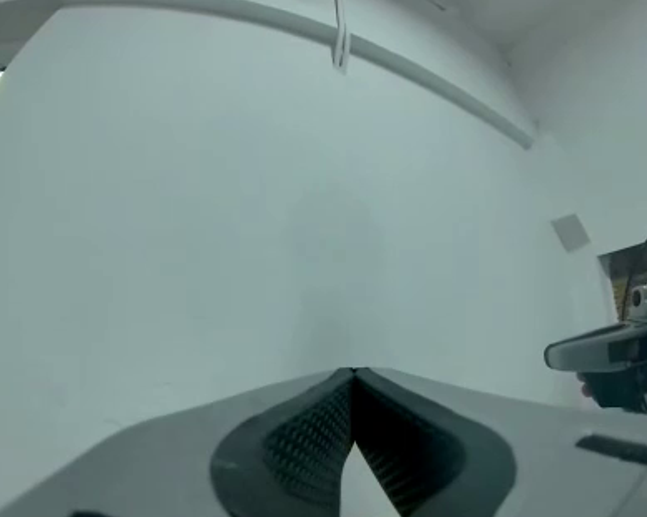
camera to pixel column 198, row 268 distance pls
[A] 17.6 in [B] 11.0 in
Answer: [A] 17.6 in
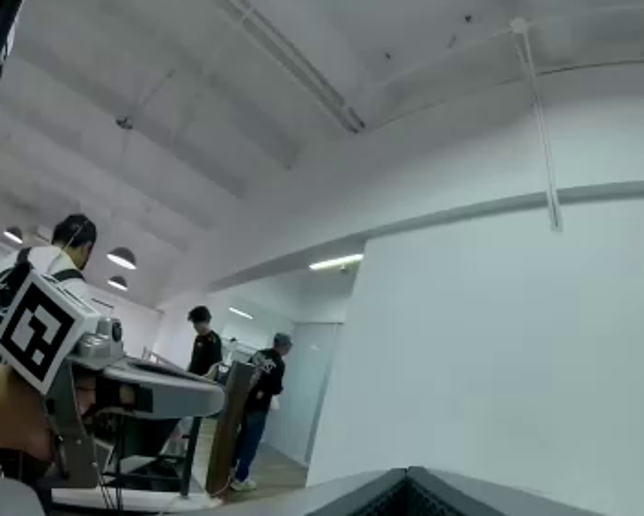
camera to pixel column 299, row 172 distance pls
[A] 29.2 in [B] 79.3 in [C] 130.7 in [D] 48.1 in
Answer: [C] 130.7 in
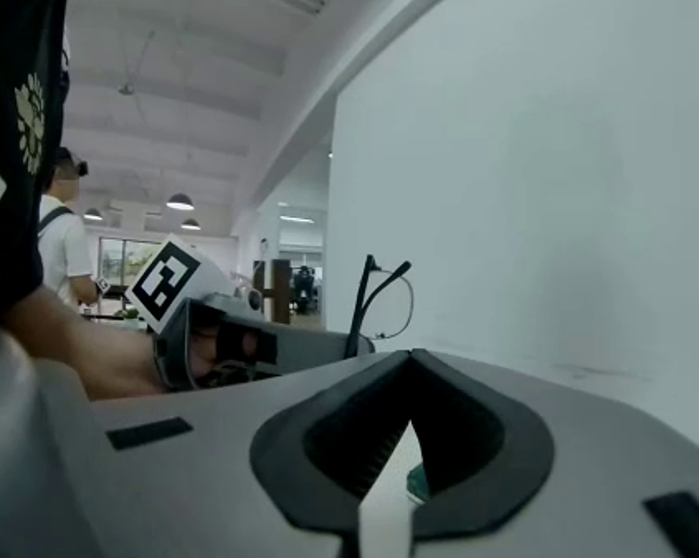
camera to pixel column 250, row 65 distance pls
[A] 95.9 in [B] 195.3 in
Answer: [A] 95.9 in
